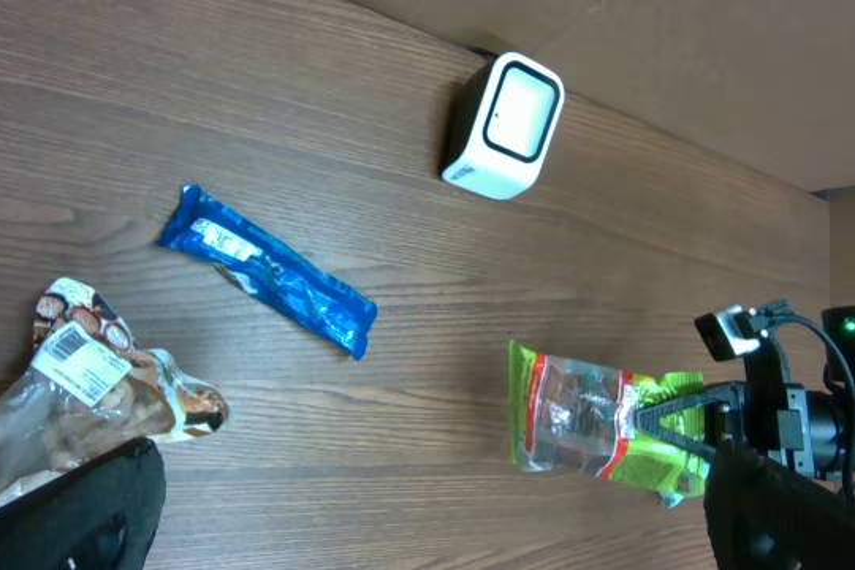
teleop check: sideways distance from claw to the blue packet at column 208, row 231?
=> 6.7 inches left
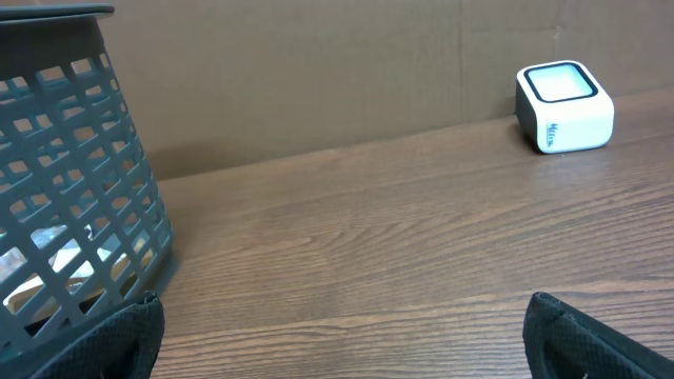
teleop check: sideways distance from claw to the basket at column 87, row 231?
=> 8.1 inches left
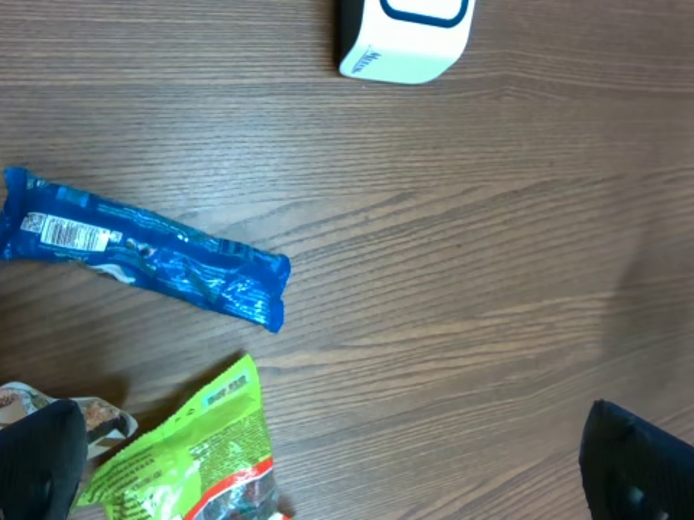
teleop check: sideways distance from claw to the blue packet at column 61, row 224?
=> 6.4 inches left
